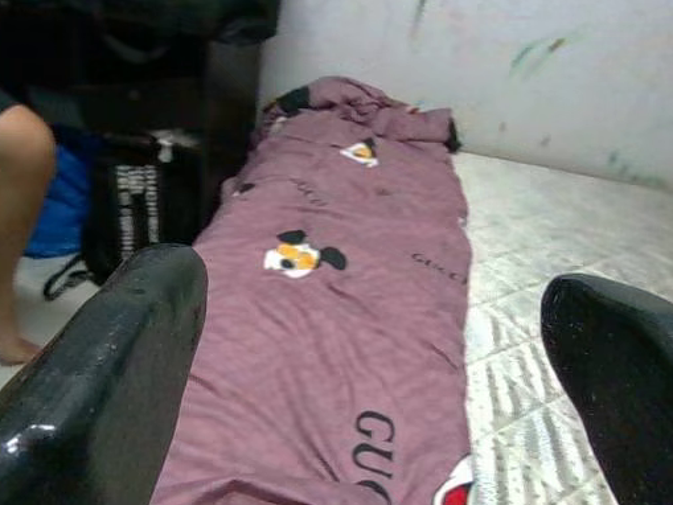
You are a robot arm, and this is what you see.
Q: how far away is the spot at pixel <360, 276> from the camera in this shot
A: 31.4 in.
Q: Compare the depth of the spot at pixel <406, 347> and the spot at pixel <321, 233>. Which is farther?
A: The spot at pixel <321, 233>.
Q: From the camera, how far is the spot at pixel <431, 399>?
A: 23.3 in.
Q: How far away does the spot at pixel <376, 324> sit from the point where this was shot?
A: 27.5 in.
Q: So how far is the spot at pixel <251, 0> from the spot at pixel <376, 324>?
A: 27.8 in.
